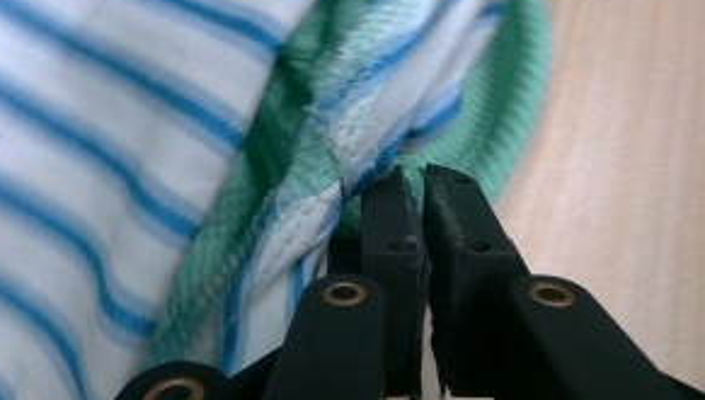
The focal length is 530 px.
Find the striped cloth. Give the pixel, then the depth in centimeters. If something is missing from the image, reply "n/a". (73,129), 9.1 centimeters
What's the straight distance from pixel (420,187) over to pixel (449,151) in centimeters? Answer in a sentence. Pixel (420,187) and pixel (449,151) sit about 1.2 centimeters from each other.
